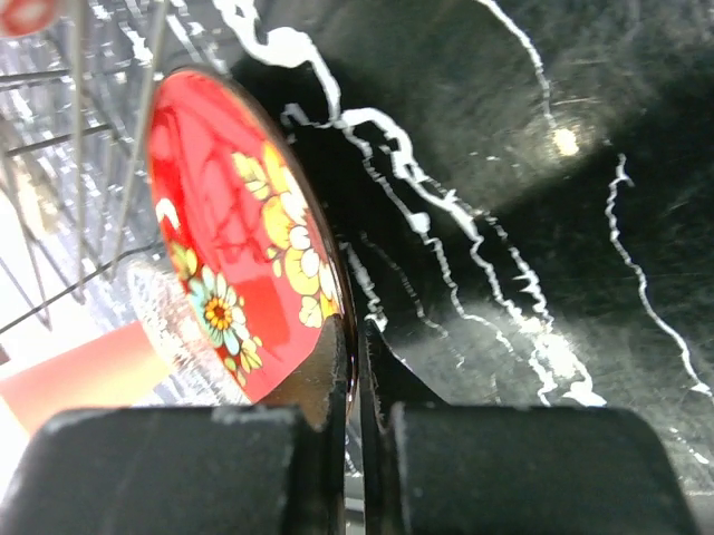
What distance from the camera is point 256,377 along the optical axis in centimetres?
22.0

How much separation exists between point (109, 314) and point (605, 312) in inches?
23.70

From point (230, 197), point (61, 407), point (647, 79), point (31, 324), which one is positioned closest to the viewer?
point (647, 79)

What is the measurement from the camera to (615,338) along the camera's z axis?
11.0 cm

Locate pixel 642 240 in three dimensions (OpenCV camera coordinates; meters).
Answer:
(0.062, -0.007, 0.095)

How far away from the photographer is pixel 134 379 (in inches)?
15.38

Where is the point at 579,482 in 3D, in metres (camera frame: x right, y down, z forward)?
(0.015, 0.015, 0.030)

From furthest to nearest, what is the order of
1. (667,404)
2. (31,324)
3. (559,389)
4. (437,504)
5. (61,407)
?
1. (31,324)
2. (61,407)
3. (559,389)
4. (667,404)
5. (437,504)

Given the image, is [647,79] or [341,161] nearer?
[647,79]

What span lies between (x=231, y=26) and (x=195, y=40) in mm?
27

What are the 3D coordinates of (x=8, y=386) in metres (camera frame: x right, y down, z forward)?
(-0.281, 0.091, 0.344)

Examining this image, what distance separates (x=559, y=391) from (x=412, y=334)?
0.054 m

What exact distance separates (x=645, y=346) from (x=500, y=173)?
55 mm

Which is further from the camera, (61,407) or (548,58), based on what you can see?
(61,407)

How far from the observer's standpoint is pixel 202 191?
0.637 ft

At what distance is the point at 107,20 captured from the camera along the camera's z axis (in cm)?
21.0

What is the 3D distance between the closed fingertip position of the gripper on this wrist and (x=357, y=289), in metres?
0.028

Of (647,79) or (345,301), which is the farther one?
(345,301)

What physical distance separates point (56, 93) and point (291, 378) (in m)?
0.333

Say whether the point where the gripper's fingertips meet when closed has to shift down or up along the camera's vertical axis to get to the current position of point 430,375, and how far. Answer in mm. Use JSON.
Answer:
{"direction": "down", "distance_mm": 20}

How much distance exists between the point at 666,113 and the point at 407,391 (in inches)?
2.86

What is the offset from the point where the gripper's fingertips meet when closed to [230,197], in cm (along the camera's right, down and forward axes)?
(-5.3, -5.1, 3.4)

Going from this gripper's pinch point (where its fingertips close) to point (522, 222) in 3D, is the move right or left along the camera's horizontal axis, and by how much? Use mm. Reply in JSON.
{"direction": "right", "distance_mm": 43}

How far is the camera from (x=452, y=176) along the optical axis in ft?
0.396

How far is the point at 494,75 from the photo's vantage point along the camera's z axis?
0.100 meters

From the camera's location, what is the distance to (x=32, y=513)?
2.9cm

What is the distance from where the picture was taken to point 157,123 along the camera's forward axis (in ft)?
0.598
